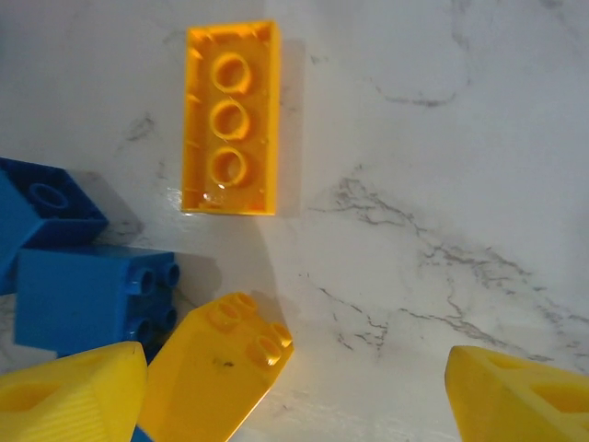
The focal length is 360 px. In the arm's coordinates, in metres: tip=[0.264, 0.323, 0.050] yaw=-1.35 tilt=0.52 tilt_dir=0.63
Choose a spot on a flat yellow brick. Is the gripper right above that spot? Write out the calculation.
Flat yellow brick: at (230, 115)
Going straight down, the gripper lands at: (319, 331)
Gap right in the image ~ -0.028 m
Gap up in the image ~ 0.074 m
Image right, in the arm's axes = (cos(yaw), sin(yaw)) = (cos(-1.35), sin(-1.35)) = (0.219, -0.976)
Image up, in the arm's axes = (-sin(yaw), cos(yaw)) = (0.976, 0.219)
Move = gap right * image right + gap up * image up = -0.028 * (0.219, -0.976) + 0.074 * (0.976, 0.219) = (0.066, 0.044) m
Target = tip + move = (0.264, 0.323) + (0.066, 0.044) = (0.330, 0.367) m
Length of the move = sqrt(0.066**2 + 0.044**2) = 0.079 m
Lined up (within 0.02 m)? 0.079 >= 0.02, so no
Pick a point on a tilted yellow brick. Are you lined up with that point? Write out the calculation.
Tilted yellow brick: at (221, 378)
Going straight down, the gripper lands at: (319, 331)
Gap right in the image ~ -0.023 m
Gap up in the image ~ -0.007 m
Image right, in the arm's axes = (cos(yaw), sin(yaw)) = (cos(-1.35), sin(-1.35)) = (0.219, -0.976)
Image up, in the arm's axes = (-sin(yaw), cos(yaw)) = (0.976, 0.219)
Move = gap right * image right + gap up * image up = -0.023 * (0.219, -0.976) + (-0.007) * (0.976, 0.219) = (-0.012, 0.021) m
Target = tip + move = (0.264, 0.323) + (-0.012, 0.021) = (0.252, 0.344) m
Length of the move = sqrt((-0.012)**2 + 0.021**2) = 0.024 m
Lined up (within 0.02 m)? 0.024 >= 0.02, so no
